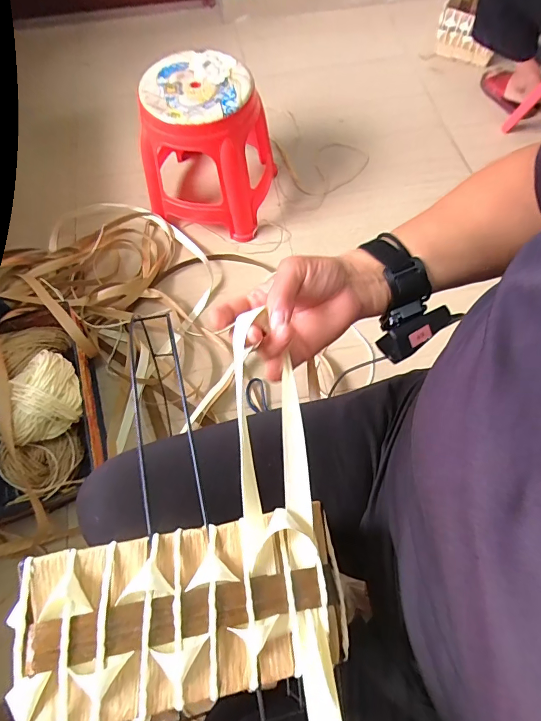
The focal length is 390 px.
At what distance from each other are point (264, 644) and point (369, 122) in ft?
4.202

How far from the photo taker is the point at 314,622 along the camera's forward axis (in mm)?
272

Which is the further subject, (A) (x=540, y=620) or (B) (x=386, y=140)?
(B) (x=386, y=140)

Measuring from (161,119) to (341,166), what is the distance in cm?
52.3

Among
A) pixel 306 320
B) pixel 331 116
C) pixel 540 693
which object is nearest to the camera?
pixel 540 693

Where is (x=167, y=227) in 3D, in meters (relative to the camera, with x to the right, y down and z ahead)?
(-0.287, -0.371, 1.085)

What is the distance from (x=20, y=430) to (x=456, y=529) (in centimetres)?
71.3

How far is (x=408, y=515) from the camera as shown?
0.282 m

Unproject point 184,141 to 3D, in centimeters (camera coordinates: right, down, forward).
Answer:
(-18.6, -47.6, 85.1)

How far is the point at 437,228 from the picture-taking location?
1.141 feet

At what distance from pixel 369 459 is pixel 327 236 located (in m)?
0.834

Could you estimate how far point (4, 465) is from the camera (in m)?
0.737

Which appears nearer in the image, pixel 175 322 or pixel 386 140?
pixel 175 322

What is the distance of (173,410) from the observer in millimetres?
880

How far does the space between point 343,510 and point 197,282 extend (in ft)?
2.589

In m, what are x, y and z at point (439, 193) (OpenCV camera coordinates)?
(0.514, -0.507, 1.190)

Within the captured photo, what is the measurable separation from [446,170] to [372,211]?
12.07 inches

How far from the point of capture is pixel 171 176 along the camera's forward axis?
116.9cm

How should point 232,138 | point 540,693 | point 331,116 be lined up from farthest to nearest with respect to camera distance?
1. point 331,116
2. point 232,138
3. point 540,693

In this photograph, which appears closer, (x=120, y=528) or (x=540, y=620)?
(x=540, y=620)

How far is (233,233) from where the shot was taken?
1.055 m

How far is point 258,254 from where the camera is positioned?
1059 mm

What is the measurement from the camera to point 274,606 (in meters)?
0.274
